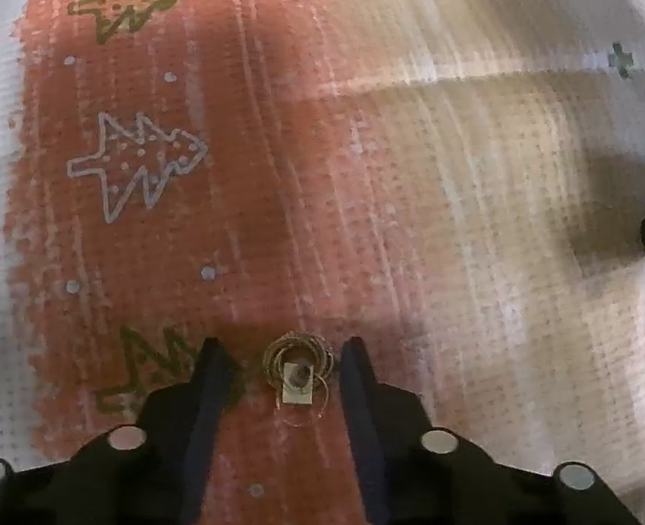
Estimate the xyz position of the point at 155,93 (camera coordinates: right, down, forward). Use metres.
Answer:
(-0.052, -0.052, 0.132)

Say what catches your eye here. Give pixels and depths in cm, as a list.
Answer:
- patterned cloth [426,166]: 13.6 cm
- pale tag [299,374]: 12.0 cm

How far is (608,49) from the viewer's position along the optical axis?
6.00 inches

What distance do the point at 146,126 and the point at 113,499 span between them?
10.8cm

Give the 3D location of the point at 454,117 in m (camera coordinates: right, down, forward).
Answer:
(0.043, -0.046, 0.140)

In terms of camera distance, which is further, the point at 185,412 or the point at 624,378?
the point at 624,378

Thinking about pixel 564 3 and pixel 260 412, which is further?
pixel 564 3

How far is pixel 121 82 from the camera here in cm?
13.1

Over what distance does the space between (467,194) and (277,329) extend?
0.226 feet

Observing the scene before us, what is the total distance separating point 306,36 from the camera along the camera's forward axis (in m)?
0.141

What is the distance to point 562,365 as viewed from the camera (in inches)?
5.07

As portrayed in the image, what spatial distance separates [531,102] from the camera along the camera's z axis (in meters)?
0.144

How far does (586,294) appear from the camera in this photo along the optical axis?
0.134m

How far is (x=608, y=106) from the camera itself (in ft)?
0.484

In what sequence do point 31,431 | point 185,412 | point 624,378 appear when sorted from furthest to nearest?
point 624,378 → point 31,431 → point 185,412

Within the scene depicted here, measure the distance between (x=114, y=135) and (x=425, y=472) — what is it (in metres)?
0.122

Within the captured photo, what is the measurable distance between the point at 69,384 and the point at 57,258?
36mm

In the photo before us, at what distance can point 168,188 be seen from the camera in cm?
12.6
